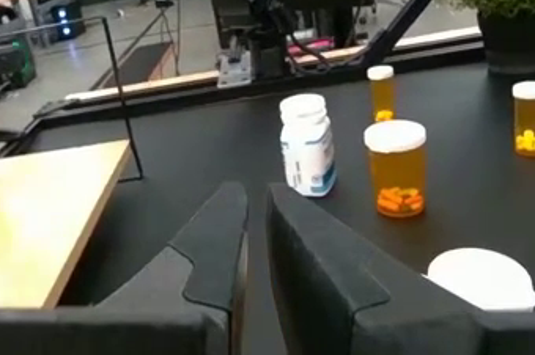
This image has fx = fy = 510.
If the white bottle seen at (307, 140) were pushed sideways until it fit snugly against the round white cap seen at (479, 274), which way would it travel in the photo, left or right?
right
Sweeping the white bottle seen at (307, 140) farther from the round white cap seen at (479, 274): fingers go on which side of the white bottle seen at (307, 140), right or left, in the camera view?
right
Using a camera frame where z increases straight out from the lens, is the z value of the round white cap seen at (479, 274) smaller than that of the white bottle seen at (307, 140)?
yes
